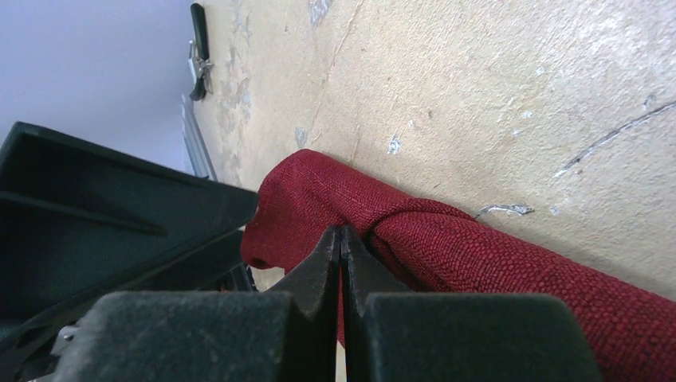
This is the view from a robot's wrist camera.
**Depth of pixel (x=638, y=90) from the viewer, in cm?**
6.8 cm

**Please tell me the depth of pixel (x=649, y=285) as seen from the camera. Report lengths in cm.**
7.1 cm

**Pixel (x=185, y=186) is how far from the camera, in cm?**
13.0 cm

